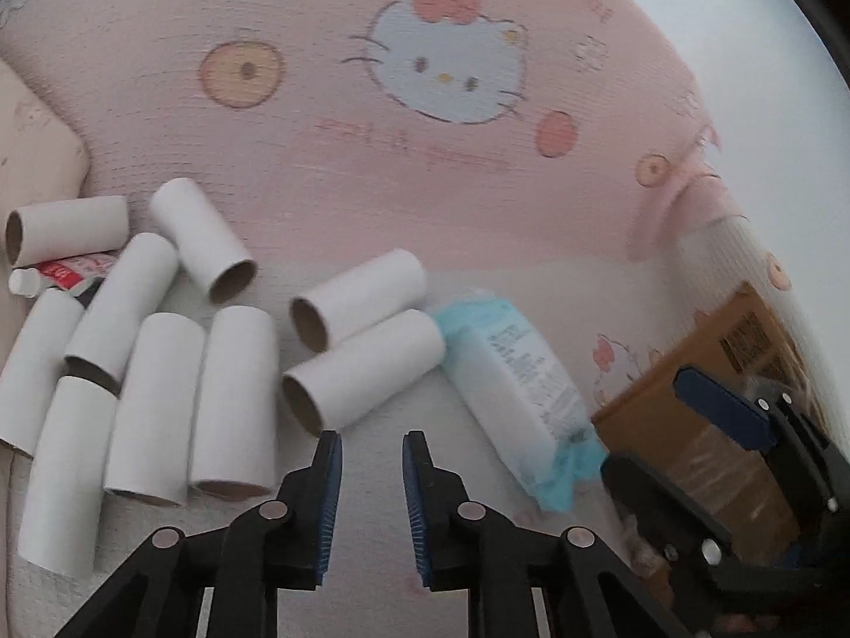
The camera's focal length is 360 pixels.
When the white paper tube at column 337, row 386 and the blue-and-white tissue pack are slid together sideways, which edge of the white paper tube makes contact, left or right? -> right
If the image is turned a quarter turn counterclockwise, does the white paper tube end up lower or higher than the blue-and-white tissue pack? -> lower
